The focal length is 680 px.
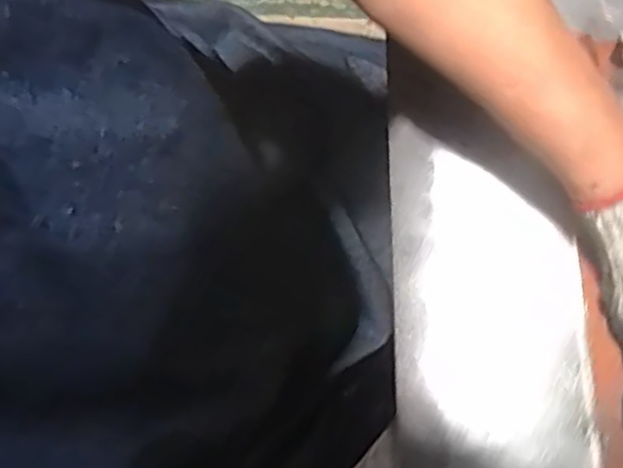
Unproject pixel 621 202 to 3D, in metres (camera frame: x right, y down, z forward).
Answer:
(0.147, -0.015, 0.303)

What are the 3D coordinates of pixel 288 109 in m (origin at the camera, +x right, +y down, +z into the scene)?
(-0.015, -0.097, 0.537)

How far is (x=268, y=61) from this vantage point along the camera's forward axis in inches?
21.02

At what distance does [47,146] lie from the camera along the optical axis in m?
0.225

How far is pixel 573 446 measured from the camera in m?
0.375

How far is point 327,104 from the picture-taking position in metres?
0.538

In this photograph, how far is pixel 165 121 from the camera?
0.862ft

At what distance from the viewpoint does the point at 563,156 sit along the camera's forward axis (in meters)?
0.305

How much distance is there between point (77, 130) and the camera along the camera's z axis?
23.3cm

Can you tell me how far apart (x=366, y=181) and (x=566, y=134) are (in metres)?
0.249

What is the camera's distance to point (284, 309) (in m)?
0.431

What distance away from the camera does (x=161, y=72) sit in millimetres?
261

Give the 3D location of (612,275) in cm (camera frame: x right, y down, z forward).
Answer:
(15.1, 2.1, 32.4)
